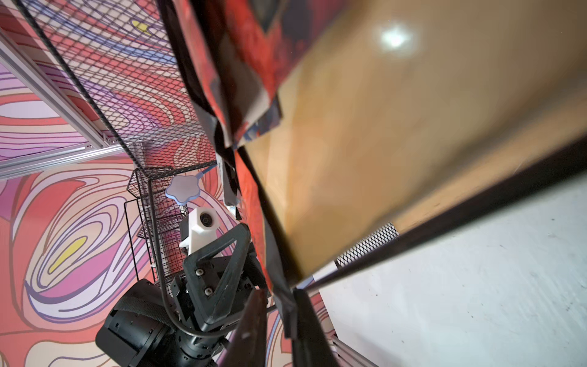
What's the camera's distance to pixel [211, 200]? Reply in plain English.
Pixel [211, 200] sits 66.2 cm from the camera.
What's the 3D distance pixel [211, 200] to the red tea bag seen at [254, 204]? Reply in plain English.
The vector from pixel [211, 200] to the red tea bag seen at [254, 204] has a length of 60.7 cm.
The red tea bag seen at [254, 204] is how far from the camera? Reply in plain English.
From the lens, the red tea bag seen at [254, 204] is about 9.9 cm away.
